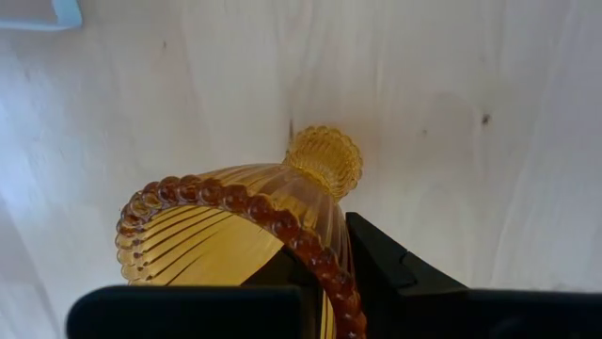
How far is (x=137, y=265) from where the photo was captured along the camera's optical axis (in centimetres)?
10.3

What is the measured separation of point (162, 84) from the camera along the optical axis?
161 mm

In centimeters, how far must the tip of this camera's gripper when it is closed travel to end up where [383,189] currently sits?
5.2

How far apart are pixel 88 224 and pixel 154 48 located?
0.455ft

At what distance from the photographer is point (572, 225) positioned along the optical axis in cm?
13.5

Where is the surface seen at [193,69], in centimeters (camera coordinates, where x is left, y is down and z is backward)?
(5.6, -5.2, -15.3)

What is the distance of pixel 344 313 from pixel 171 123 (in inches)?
5.55

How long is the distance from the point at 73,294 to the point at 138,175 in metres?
0.14

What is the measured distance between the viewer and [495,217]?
0.14 metres

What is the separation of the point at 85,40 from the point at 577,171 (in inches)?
9.72

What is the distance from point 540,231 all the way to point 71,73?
10.20 inches

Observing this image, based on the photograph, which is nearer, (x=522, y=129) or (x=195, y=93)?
(x=522, y=129)

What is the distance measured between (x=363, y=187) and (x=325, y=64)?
0.06m

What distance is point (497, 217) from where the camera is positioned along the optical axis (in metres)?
0.14

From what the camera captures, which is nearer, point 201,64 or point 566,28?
point 566,28

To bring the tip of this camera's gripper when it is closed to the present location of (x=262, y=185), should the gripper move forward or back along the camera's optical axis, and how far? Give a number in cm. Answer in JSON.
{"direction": "back", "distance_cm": 3.0}

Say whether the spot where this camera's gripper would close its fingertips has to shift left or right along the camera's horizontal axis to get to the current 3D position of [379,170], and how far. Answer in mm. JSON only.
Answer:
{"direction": "right", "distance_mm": 27}

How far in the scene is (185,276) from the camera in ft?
0.36

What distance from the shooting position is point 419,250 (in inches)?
6.19

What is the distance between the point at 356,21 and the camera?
128mm

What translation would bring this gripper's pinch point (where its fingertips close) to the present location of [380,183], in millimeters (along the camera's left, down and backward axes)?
(-28, -14, -40)

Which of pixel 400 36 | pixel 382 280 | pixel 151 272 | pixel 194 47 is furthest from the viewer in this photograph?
pixel 194 47

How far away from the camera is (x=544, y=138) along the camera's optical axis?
0.13 m

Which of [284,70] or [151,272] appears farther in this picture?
[284,70]

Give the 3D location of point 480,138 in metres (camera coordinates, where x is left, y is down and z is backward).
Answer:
(-0.077, -0.015, -0.132)

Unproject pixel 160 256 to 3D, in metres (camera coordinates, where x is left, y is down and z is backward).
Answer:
(0.050, 0.029, -0.105)

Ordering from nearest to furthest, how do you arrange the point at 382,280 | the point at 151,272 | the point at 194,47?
the point at 382,280 < the point at 151,272 < the point at 194,47
